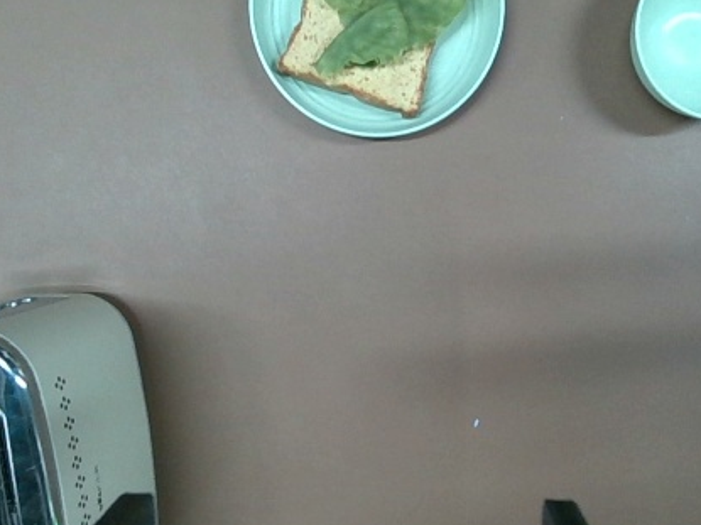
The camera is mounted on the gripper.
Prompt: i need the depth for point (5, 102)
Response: 0.56 meters

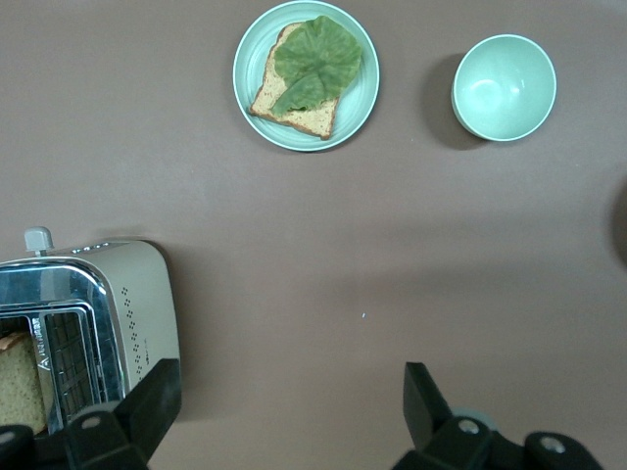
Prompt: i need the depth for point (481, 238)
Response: 0.56 meters

